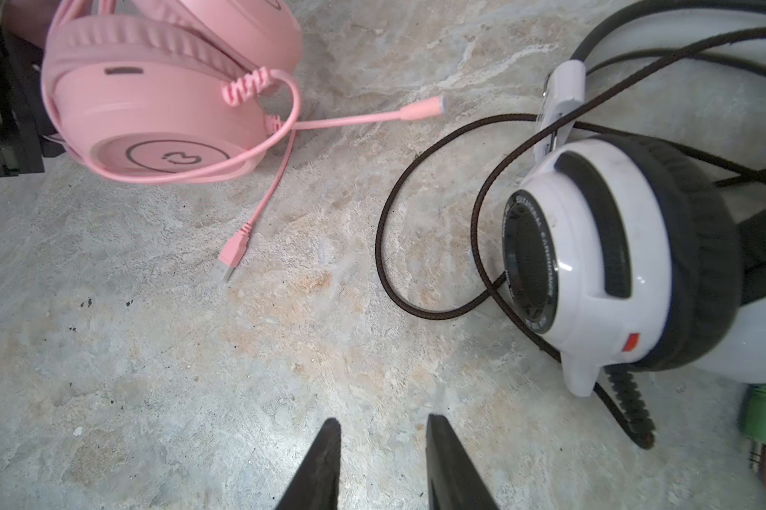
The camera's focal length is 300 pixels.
**Would you say the pink headset at pixel (153, 82) is left or right of the gripper? Tell me briefly.**
Left, no doubt.

**camera image wise should i go up or down to be aiming at the pink headset at pixel (153, 82)
Tell me briefly.**
Shift up, then it points at the pink headset at pixel (153, 82).

**In 3D, how far are the fingertips from the earcup at pixel (699, 222)? Roughly is fine. Tell me briefly.**
About 12 centimetres from the earcup at pixel (699, 222).

**How far in front of the end effector tip, along its axis, is the pink headset at pixel (153, 82)? Roughly is fine. Tell me briefly.**
12 centimetres ahead.

